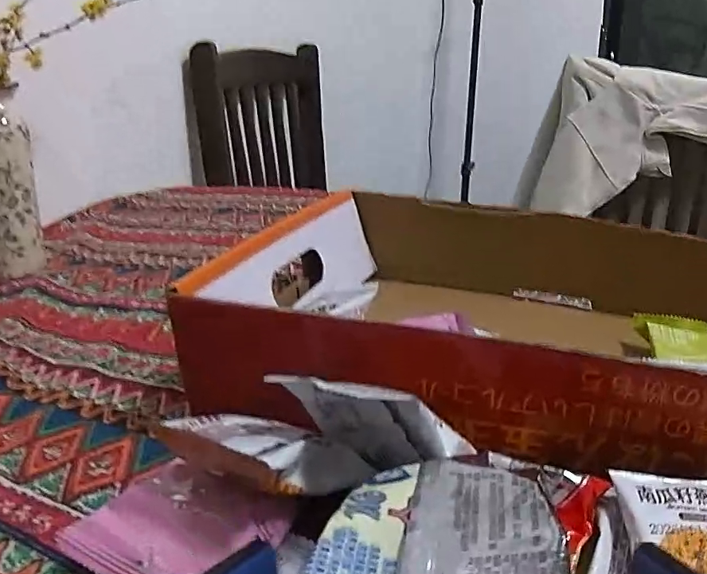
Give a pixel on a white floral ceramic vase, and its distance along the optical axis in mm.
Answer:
[5, 193], 509 mm

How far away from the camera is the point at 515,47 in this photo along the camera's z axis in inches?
68.68

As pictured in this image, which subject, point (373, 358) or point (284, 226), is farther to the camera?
point (284, 226)

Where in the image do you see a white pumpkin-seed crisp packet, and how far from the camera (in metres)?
(701, 520), 0.155 metres

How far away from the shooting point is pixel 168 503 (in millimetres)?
191

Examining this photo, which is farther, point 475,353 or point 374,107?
point 374,107

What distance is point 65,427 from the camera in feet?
0.948

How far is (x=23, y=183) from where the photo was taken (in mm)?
524

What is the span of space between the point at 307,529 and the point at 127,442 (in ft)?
0.424

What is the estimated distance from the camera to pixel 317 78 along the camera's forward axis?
48.98 inches

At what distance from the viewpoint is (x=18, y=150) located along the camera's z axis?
0.511 metres

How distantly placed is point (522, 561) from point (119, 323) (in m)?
0.361

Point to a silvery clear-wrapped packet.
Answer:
(487, 567)

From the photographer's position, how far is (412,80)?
1.705 meters

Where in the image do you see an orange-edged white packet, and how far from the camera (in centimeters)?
[240, 447], 18.9 centimeters

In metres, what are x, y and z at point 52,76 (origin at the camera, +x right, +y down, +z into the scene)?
(-0.405, -0.297, 0.684)

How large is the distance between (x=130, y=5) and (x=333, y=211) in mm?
616

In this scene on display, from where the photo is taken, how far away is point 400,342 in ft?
0.735

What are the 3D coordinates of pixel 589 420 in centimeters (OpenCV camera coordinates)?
(8.9, 4.9, 20.7)

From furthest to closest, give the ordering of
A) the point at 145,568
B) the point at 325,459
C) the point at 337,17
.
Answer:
the point at 337,17 → the point at 325,459 → the point at 145,568

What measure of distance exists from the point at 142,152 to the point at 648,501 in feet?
2.875
